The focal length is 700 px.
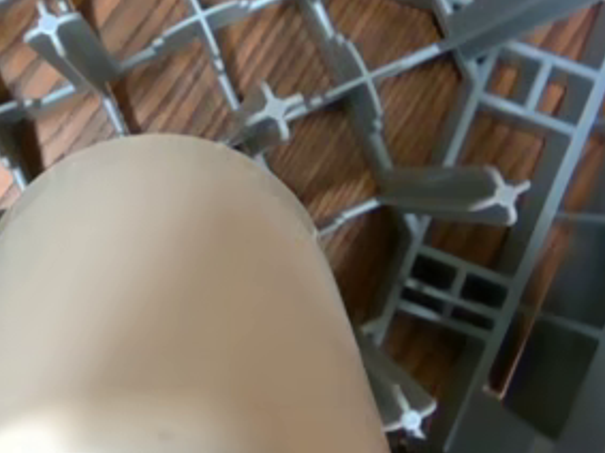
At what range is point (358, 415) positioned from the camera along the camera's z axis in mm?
84

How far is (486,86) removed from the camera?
0.793 ft

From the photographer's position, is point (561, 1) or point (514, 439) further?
point (514, 439)

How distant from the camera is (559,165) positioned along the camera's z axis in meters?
0.24

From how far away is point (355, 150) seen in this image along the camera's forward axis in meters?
0.23

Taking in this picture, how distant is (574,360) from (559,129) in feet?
0.24

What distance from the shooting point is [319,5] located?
220 mm

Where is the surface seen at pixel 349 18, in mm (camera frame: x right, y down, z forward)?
(14, -68, 235)

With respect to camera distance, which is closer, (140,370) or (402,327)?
(140,370)

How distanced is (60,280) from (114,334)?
14 mm

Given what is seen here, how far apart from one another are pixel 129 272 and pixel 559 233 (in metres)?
0.19

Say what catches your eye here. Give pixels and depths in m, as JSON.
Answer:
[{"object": "white cup", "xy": [148, 330], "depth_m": 0.075}]

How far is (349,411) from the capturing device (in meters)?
0.08

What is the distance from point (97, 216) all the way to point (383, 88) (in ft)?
0.53

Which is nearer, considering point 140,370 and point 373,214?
point 140,370

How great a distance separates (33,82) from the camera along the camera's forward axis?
218 millimetres

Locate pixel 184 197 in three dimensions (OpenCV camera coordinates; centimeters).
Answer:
(-1.7, -0.4, 9.7)

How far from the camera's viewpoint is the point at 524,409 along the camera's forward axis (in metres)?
0.23
